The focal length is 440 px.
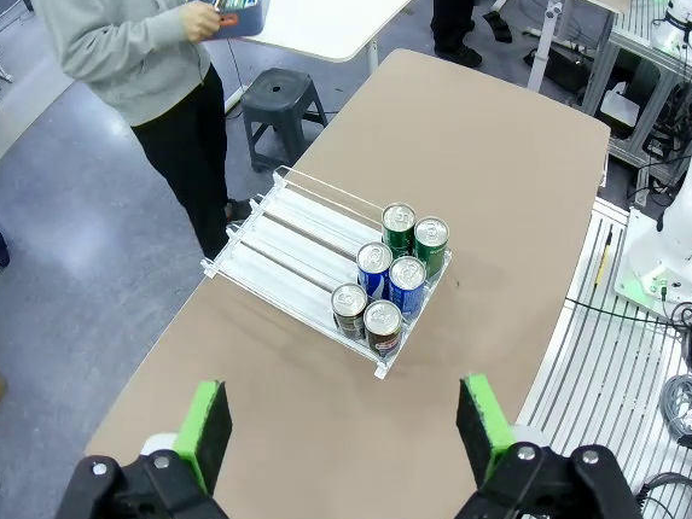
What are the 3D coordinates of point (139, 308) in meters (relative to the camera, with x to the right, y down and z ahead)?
(-0.907, 0.218, 1.757)

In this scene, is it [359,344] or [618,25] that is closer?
[359,344]

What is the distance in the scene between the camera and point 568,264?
737mm

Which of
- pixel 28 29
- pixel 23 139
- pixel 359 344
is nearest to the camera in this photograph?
pixel 359 344

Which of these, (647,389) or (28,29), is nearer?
(647,389)

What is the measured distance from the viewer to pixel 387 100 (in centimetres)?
96.1

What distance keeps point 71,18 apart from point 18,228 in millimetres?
1972

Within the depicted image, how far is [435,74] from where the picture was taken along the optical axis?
3.280 feet

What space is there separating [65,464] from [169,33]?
1.693m

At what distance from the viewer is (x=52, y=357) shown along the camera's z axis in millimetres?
1654

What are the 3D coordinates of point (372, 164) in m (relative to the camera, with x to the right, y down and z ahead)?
(0.054, -0.193, 0.871)

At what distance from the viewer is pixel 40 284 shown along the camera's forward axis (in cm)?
185.0

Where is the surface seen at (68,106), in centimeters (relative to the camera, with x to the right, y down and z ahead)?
(-199.8, -108.7, 253.9)

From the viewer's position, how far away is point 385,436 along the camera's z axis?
2.065ft

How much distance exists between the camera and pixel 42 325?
173.8cm

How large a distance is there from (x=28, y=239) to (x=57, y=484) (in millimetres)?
1363

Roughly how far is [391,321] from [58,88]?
134.90 inches

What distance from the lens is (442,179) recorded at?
33.21 inches

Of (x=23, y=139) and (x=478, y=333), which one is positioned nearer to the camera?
(x=478, y=333)

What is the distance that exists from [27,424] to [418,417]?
1.856 m

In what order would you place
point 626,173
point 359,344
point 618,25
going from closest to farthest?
point 359,344 → point 618,25 → point 626,173

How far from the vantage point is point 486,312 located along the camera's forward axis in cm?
71.1

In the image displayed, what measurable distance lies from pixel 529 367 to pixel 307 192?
0.527 metres
